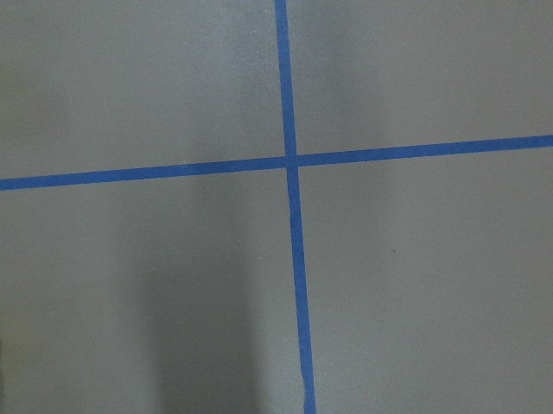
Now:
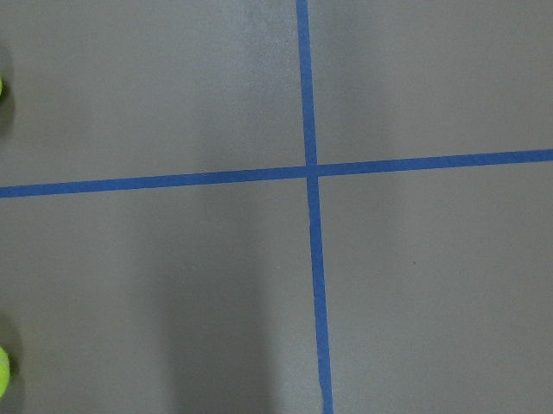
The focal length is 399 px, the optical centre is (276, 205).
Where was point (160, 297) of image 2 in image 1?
[141, 290]
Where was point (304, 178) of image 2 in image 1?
[284, 169]
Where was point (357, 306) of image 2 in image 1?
[338, 295]
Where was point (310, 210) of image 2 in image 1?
[290, 201]
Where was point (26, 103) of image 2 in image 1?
[2, 95]
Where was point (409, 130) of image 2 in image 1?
[387, 120]
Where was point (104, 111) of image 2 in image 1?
[82, 103]
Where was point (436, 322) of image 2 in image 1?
[416, 310]
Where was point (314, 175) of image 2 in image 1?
[293, 165]
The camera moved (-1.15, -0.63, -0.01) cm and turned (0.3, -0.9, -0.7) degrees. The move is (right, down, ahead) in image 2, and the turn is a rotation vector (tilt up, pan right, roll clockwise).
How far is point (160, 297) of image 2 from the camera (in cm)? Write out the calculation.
Same point in image 1: (141, 290)
Lens distortion: small
Without the rotation = (141, 290) rotated by (-0.3, 0.9, 0.7) degrees = (147, 290)
Shift in x = 147 - 160 = -13 px
Pixels from centre = 147 - 276 = -129 px
Depth = (focal length × move right - pixels from centre × move ahead) / shift = (399 × (-1.15) - (-129) × (-0.01)) / (-13) = (-458.85 - 1.29) / (-13) = -460.14 / (-13) = 35.4 cm
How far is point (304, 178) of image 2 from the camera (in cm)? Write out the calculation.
Same point in image 1: (284, 169)
Lens distortion: small
Without the rotation = (284, 169) rotated by (-0.3, 0.9, 0.7) degrees = (291, 171)
Shift in x = 291 - 304 = -13 px
Pixels from centre = 291 - 276 = 15 px
Depth = (focal length × move right - pixels from centre × move ahead) / shift = (399 × (-1.15) - 15 × (-0.01)) / (-13) = (-458.85 - (-0.15)) / (-13) = -458.7 / (-13) = 35.3 cm
